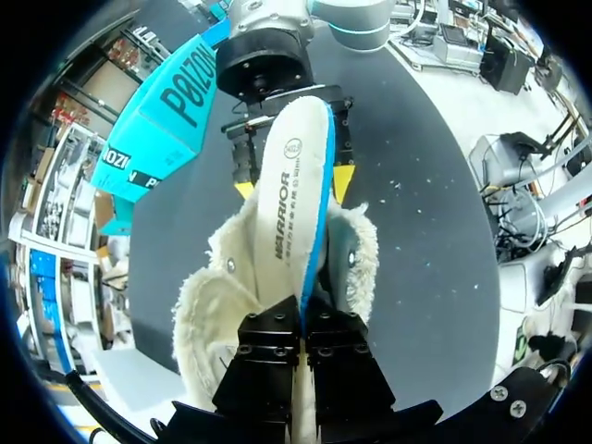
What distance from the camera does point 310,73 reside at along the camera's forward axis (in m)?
0.13

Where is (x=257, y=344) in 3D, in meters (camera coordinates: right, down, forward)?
(-0.019, 0.050, 0.071)

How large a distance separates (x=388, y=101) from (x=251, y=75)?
198 mm

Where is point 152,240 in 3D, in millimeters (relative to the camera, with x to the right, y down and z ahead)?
(-278, 23, 286)

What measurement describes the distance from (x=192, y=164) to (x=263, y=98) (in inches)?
7.97

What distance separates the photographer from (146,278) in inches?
10.75

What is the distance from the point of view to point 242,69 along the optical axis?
0.334 feet

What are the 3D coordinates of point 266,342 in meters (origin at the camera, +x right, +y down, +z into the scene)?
(-0.015, 0.049, 0.073)

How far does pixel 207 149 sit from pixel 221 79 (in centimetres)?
20.6

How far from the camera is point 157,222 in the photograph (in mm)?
290

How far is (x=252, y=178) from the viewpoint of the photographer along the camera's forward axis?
7.16 inches

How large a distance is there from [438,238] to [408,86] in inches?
9.25

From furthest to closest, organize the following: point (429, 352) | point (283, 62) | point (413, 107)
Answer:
point (413, 107) → point (429, 352) → point (283, 62)

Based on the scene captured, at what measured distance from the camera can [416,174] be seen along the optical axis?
182 millimetres

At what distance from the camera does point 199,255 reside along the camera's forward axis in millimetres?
241

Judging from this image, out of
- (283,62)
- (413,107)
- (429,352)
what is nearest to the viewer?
(283,62)

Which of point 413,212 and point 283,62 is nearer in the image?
point 283,62

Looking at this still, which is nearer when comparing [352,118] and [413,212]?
[413,212]

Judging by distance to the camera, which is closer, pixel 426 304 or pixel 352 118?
pixel 426 304

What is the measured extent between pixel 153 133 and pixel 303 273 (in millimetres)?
322

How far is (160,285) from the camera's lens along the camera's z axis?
0.842ft

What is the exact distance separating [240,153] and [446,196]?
8.89 inches

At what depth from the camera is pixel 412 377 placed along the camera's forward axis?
0.14 metres
